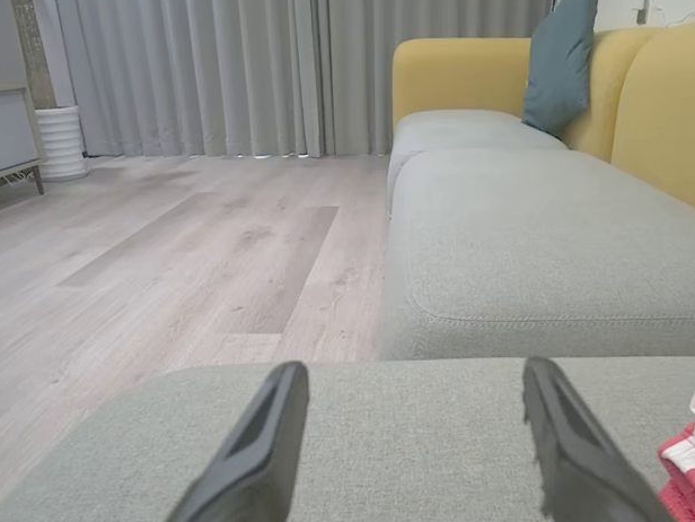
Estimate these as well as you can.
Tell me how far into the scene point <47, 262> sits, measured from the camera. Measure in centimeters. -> Estimated at 191.0 centimeters.
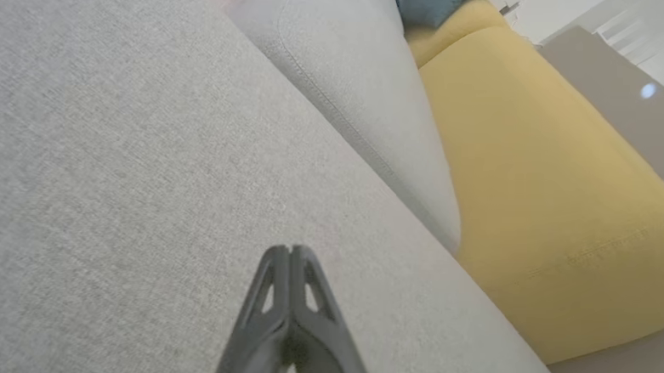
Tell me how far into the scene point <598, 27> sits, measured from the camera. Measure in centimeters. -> Estimated at 178.6 centimeters.
